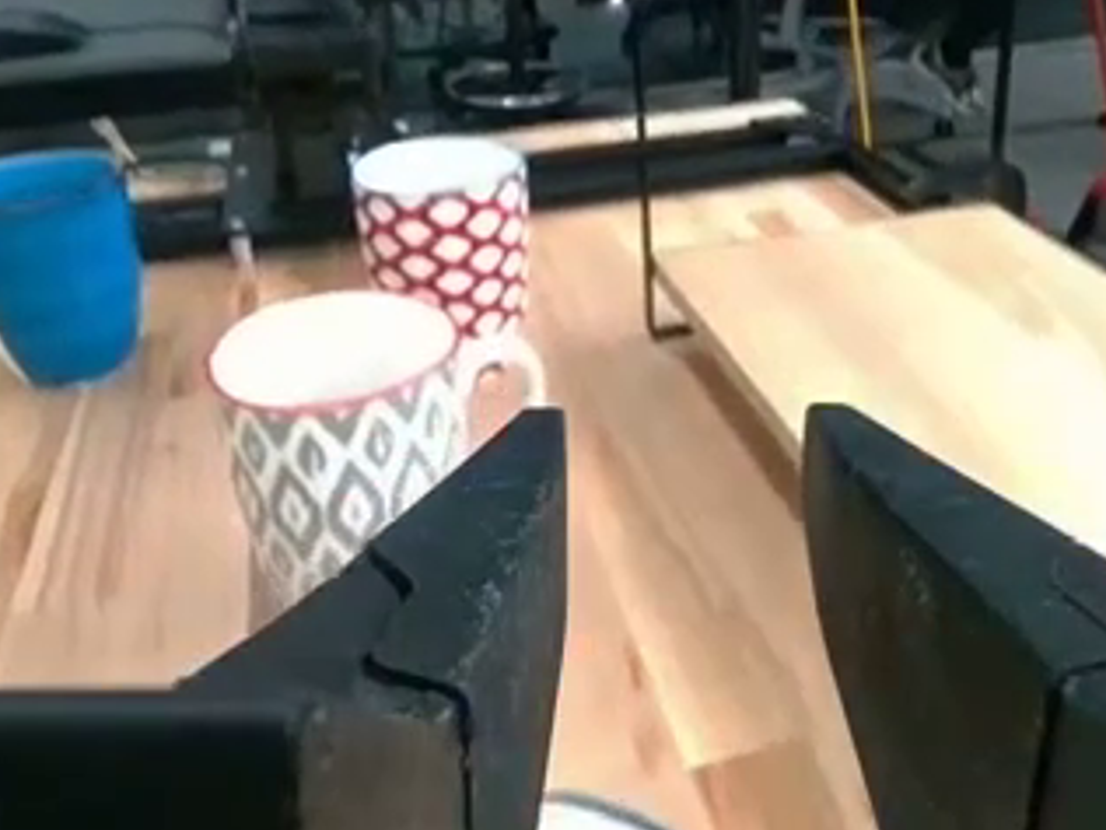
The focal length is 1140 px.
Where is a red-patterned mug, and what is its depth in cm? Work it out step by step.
Position in the image: (442, 204)
Edge pixels: (362, 238), (526, 238)
Apparent size = 526 − 362 = 164 px
Physical size ≈ 7.6 cm
Distance from the camera = focal length × physical size ÷ apparent size = 1140 × 7.6 ÷ 164 = 52.8 cm
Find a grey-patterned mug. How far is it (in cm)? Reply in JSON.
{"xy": [341, 372], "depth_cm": 37.9}
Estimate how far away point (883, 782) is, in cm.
8.5
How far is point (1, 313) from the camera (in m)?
0.55
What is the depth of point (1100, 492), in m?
0.39
